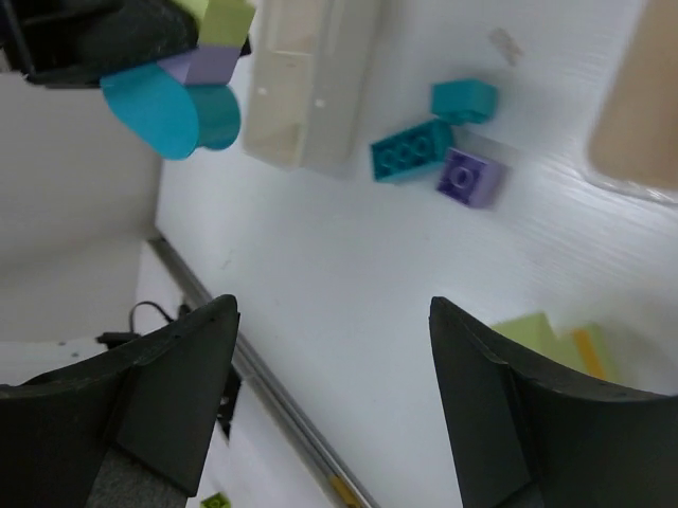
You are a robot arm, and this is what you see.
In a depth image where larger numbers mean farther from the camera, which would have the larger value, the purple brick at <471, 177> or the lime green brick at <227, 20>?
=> the purple brick
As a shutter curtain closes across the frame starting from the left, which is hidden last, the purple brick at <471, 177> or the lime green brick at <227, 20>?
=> the purple brick
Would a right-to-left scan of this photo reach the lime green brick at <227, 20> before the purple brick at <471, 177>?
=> no
